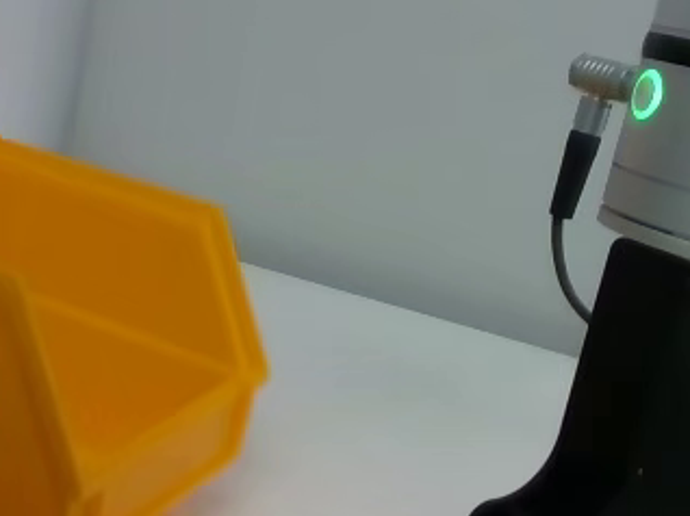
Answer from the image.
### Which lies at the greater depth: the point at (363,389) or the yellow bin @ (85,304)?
point at (363,389)

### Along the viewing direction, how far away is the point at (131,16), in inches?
35.2

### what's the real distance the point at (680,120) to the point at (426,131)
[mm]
578

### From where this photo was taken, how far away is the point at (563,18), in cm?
82.5

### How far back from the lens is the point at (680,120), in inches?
11.2

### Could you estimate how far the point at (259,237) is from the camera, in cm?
90.3

